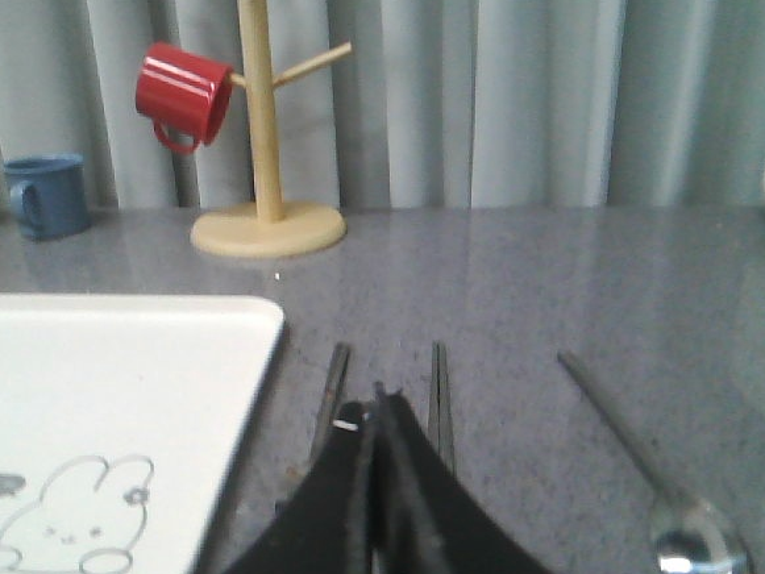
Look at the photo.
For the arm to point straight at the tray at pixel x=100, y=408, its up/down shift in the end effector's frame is 5 in down.
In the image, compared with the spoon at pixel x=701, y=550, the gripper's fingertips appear higher.
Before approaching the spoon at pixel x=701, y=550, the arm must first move 5 in right and 5 in down.
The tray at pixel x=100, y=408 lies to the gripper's left.
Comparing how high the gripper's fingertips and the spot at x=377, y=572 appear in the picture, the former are higher.
